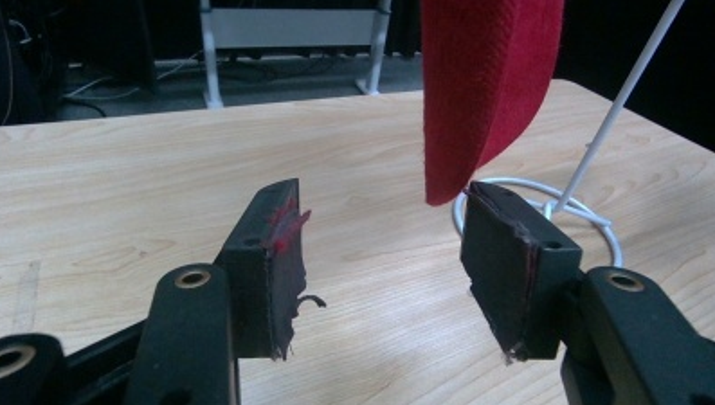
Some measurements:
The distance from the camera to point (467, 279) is 282mm.
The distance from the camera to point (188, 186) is 321mm.
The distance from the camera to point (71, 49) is 1606mm.
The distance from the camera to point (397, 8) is 2175mm.
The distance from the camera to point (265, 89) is 1803mm.
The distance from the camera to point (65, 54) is 1633mm.
